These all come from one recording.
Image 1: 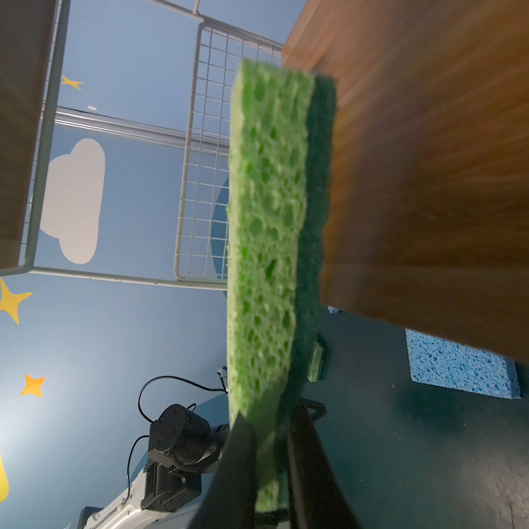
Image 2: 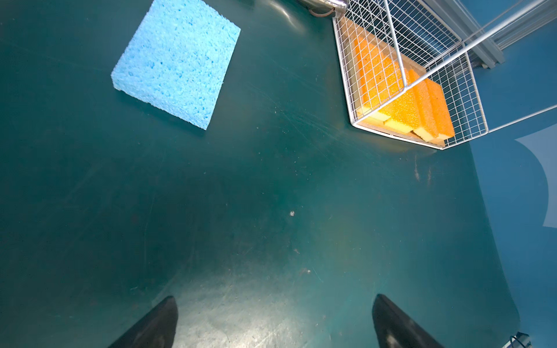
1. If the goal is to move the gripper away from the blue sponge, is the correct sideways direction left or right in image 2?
right
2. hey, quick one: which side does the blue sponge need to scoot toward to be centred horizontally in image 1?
left
